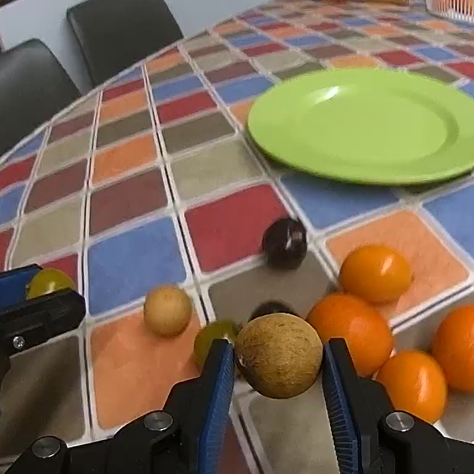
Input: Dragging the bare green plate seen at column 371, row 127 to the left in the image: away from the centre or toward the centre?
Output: toward the centre
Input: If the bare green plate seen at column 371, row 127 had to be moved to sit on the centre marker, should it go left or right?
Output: left
